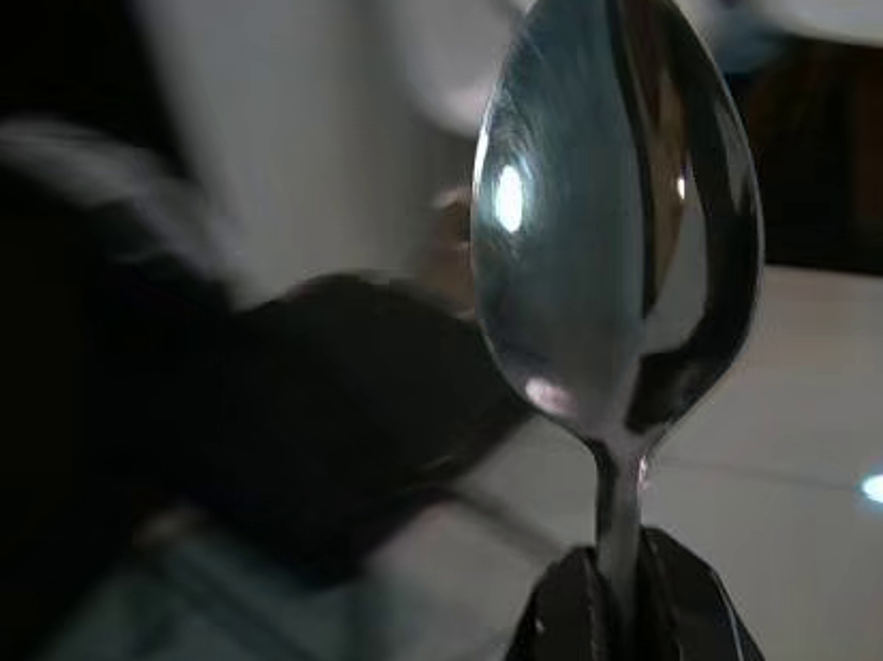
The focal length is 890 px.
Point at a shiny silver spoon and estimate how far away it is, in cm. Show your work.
Location: (612, 208)
Edge pixels: (476, 286), (760, 268)
Size in pixels = √((760 − 476)² + (286 − 268)²) = 285 px
Physical size ≈ 3.9 cm
Distance = focal length × physical size ÷ size in pixels = 890 × 3.9 ÷ 285 = 12.2 cm
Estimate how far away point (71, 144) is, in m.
0.733
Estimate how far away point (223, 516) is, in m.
0.792
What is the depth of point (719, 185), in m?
0.113
